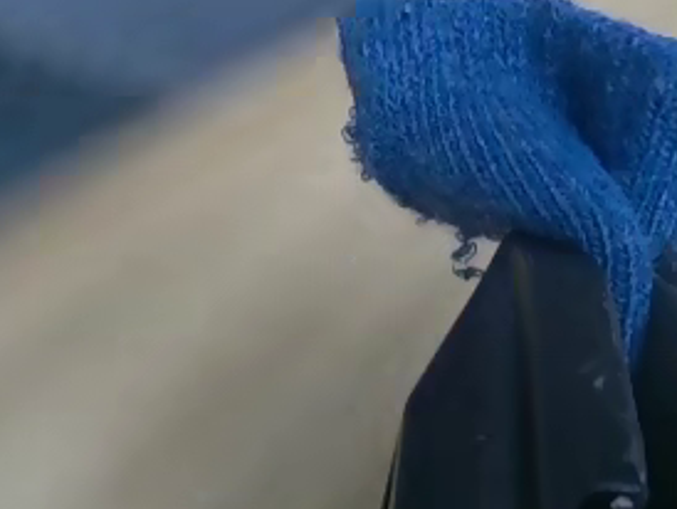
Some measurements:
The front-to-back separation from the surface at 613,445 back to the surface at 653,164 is 0.030 m.
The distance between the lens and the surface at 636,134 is 0.093 m.
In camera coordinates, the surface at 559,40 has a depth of 0.102 m.
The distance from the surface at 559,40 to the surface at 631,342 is 0.041 m.
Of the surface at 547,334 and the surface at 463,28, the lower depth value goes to the surface at 547,334.
